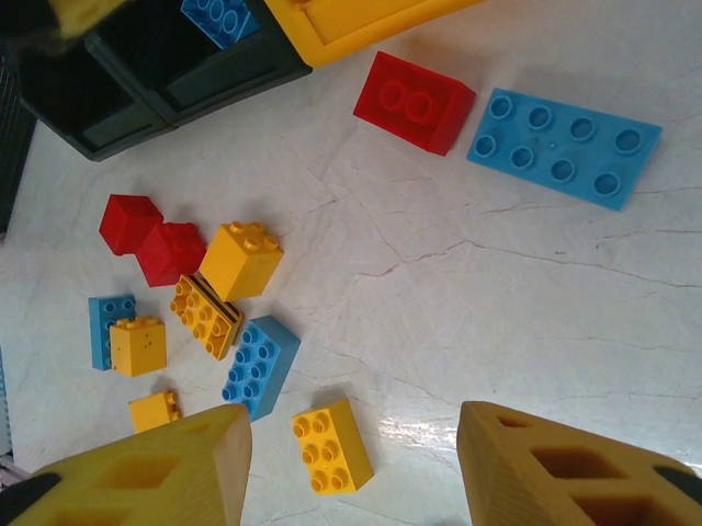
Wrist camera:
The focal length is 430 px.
Operator: If a radar at the camera scanned the scene, which of the red two-by-two brick located at (171, 251) or the red lego located at (410, 101) would give the longer echo delay?
Robot: the red two-by-two brick
Operator: When passing the red two-by-two brick located at (171, 251) over to the blue lego located at (586, 153), does the object travel rightward in the photo?
Robot: yes
Operator: After a quarter turn to the right, which edge would the adjoining black rectangular plastic bin located at (147, 44) be closer to, the top or bottom?
Robot: top
Operator: If I drag the blue lego located at (586, 153) straight toward the red lego located at (410, 101), which way does it move in the image, left or right?
Robot: left
Operator: Suppose a fan blew on the red two-by-two brick located at (171, 251) from the side that faces away from the centre of the picture. Which way would it get pushed, right or left?
Robot: right
Operator: Towing the red two-by-two brick located at (171, 251) and the red lego located at (410, 101) away from the lens together, is the red lego located at (410, 101) the trailing one?
Robot: yes
